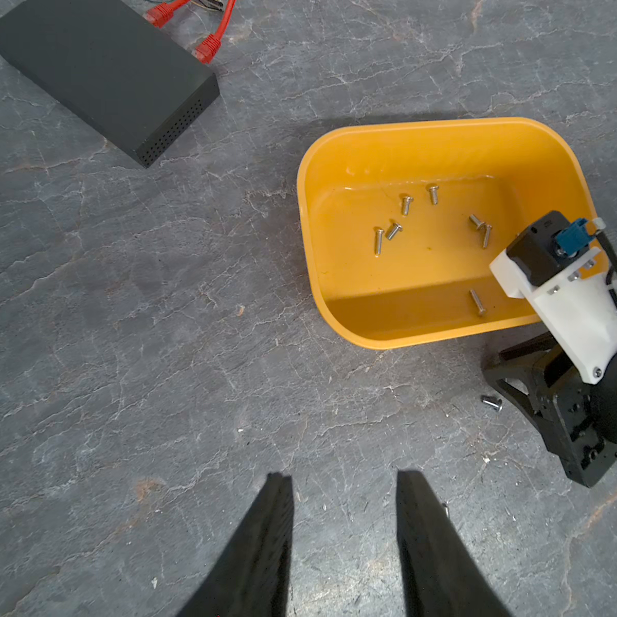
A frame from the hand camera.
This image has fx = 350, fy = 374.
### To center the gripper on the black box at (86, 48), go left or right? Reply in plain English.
The black box at (86, 48) is positioned to the gripper's left.

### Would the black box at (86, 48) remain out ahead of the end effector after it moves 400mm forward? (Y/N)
N

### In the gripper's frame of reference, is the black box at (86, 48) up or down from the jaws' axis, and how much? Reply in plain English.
From the hand camera's perspective, the black box at (86, 48) is offset from the gripper centerline by 135mm up.

